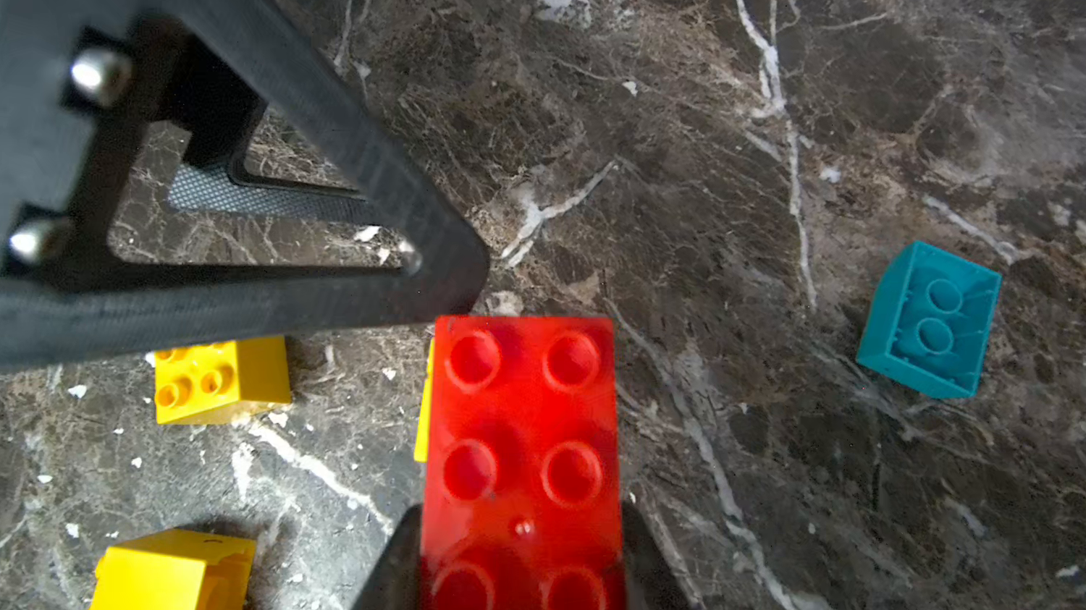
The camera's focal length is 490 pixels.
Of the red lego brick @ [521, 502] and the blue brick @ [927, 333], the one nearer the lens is the red lego brick.
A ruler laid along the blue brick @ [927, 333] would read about 5.2 cm.
